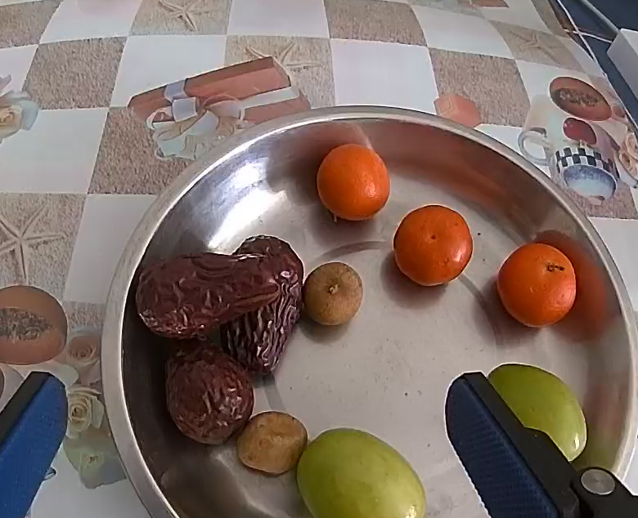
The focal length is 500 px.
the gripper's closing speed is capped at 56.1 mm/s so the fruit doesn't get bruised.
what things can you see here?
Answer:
there's a metal bowl holding small orange citrus fruits, green fruits, wrinkled dark red fruits and small brownish round ones, on a patterned tablecloth, with blue and black gripper fingers at the edges.
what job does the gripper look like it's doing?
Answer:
picking or placing fruit in a bowl
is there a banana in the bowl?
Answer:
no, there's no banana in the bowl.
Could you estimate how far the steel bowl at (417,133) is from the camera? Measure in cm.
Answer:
23.7 centimeters, roughly.
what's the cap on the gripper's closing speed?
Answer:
the closing speed is capped at 56.1 mm/s.
